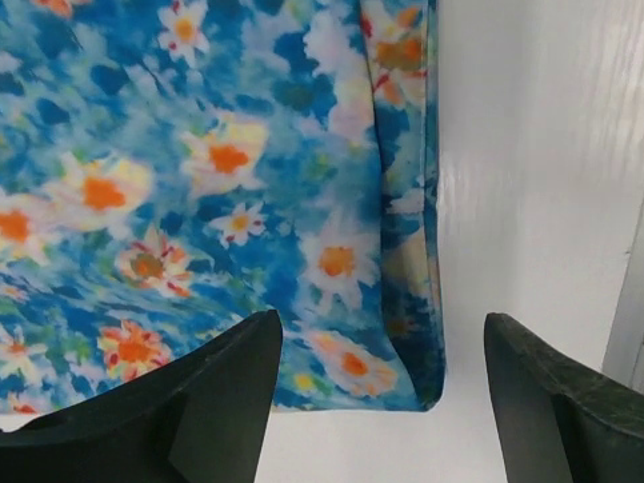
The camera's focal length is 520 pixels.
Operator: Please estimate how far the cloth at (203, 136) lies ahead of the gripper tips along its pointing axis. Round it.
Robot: ~7 cm.
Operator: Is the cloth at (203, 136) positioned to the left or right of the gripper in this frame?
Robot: Left.
